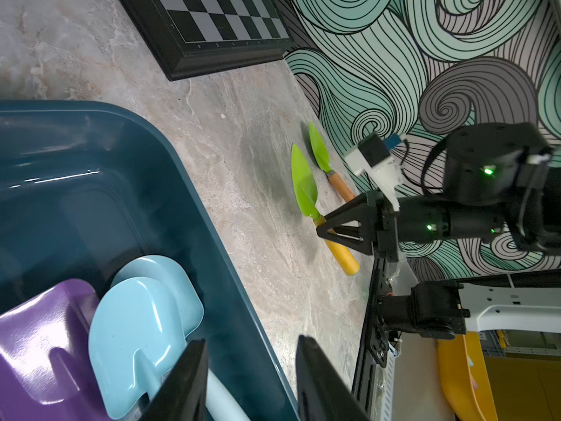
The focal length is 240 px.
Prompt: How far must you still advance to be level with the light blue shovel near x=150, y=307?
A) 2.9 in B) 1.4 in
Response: A

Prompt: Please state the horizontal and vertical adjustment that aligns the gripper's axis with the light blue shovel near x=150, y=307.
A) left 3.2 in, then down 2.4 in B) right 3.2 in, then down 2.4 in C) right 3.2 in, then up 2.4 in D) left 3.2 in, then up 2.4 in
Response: A

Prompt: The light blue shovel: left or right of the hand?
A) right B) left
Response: B

